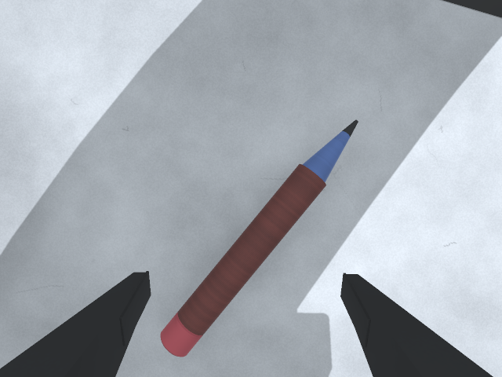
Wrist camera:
How far up or down in the gripper frame must the TCP shift to be aligned with the spot at pixel x=173, y=325?

Down: 40 millimetres

tcp to the marker along the approach axis, how far

34 millimetres

Does the ray from the fingers go within 50 millimetres of the spot at pixel x=67, y=298?

No

Estimate the camera's range to the spot at pixel x=173, y=325.

144 millimetres

how far do the fingers have to go forward to get to the spot at pixel x=67, y=298

42 millimetres

For a straight-on approach to the spot at pixel x=183, y=312, what lateral and vertical repositioning does the gripper need first?

Left: 30 millimetres, then down: 34 millimetres

how far forward must the claw go to be level with the spot at pixel x=183, y=312

27 millimetres

